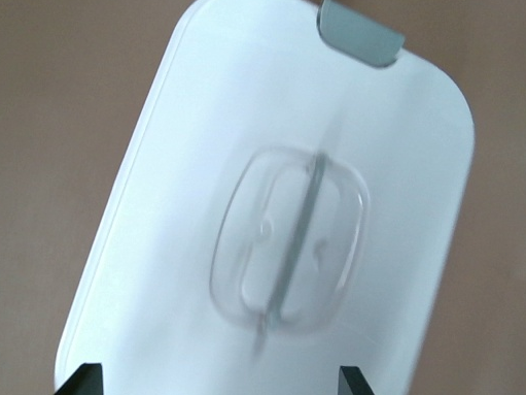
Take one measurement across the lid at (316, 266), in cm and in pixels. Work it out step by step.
Physical span ~ 23.1 cm
Endpoints: (110, 195), (432, 306)
Apparent span = sqrt((432 - 110)**2 + (306 - 195)**2) = 341 px
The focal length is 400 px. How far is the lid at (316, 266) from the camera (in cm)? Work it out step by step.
Depth = focal length * physical span / apparent span = 400 * 23.1 / 341 = 27.1 cm
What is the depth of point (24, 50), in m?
0.361
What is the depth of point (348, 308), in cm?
27.3
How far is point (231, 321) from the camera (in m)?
0.258
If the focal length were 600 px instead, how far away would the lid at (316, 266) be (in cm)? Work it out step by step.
Depth = focal length * physical span / apparent span = 600 * 23.1 / 341 = 40.6 cm
